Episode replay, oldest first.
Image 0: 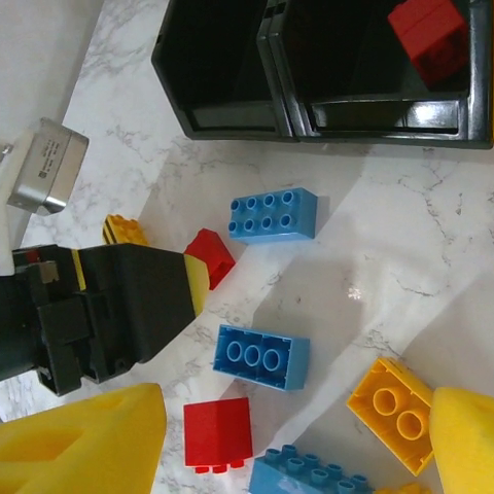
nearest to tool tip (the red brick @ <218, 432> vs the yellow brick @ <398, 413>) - The yellow brick
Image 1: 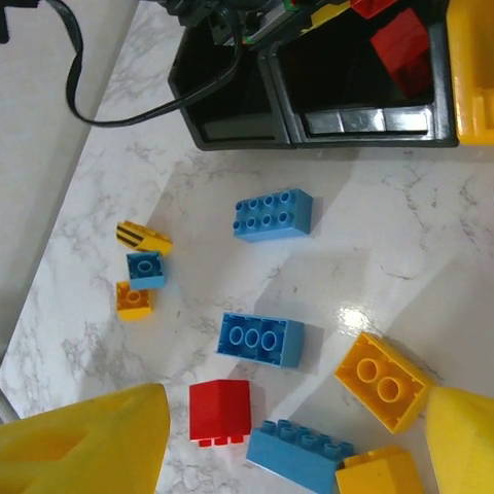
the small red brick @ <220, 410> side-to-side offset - Left by 5 cm
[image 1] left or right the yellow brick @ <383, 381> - Right
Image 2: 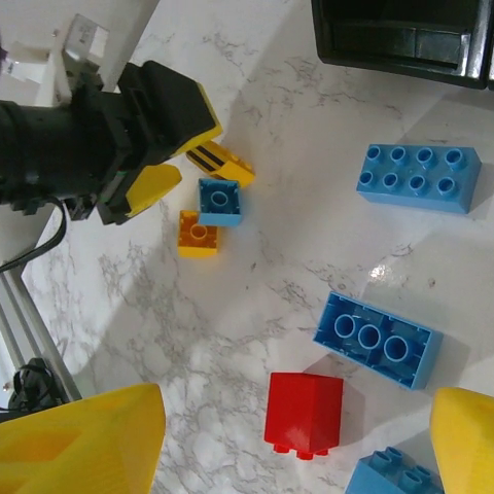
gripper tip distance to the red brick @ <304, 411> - 13 cm
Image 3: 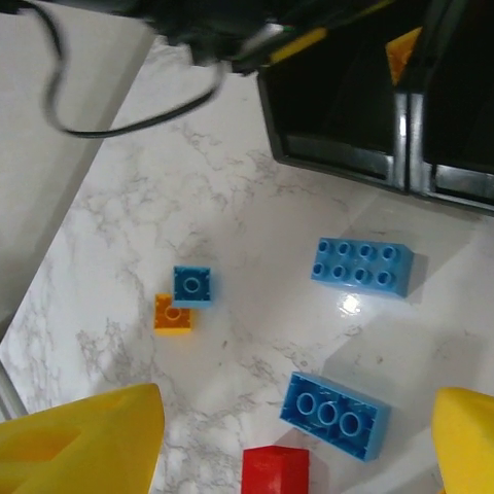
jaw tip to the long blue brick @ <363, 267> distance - 18 cm
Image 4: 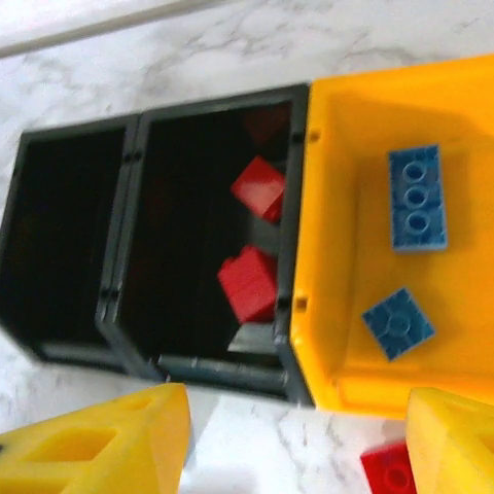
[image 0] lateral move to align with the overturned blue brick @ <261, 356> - Left by 2 cm
